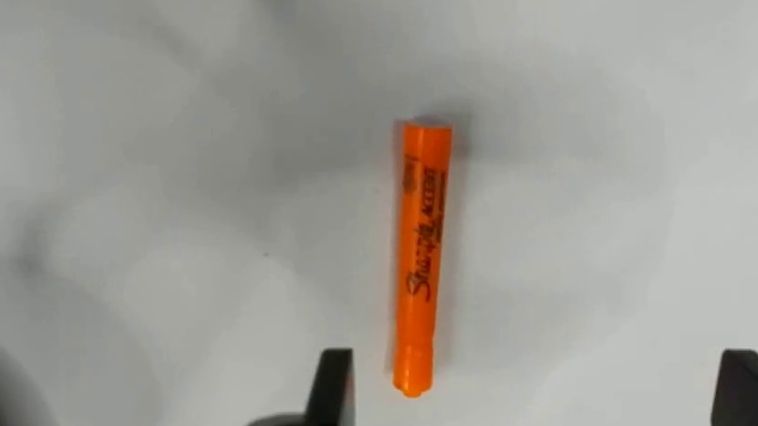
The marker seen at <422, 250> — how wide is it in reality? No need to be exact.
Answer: roughly 2 cm
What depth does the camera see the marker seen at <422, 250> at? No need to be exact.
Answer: roughly 26 cm
